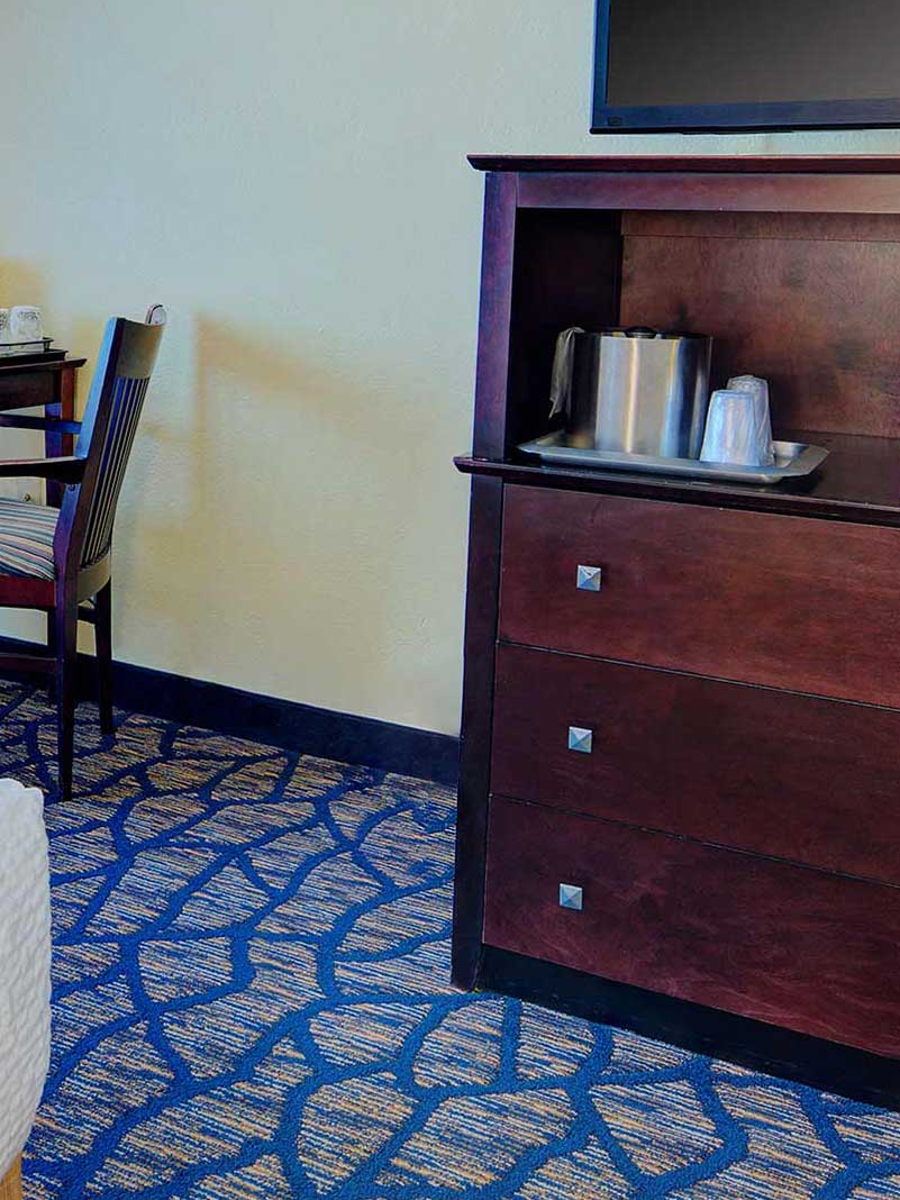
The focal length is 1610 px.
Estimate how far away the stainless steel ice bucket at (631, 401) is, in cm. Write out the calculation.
Edge pixels: (550, 393), (711, 393)
Real size ≈ 23.0 cm
Size in the image = 711 − 550 = 161 px
Distance from the camera = focal length × real size / size in the image = 1610 × 23.0 / 161 = 230.0 cm
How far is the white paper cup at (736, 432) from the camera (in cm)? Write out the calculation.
Edge pixels: (735, 388), (735, 467)
Real size ≈ 10.9 cm
Size in the image = 467 − 388 = 79 px
Distance from the camera = focal length × real size / size in the image = 1610 × 10.9 / 79 = 222.1 cm
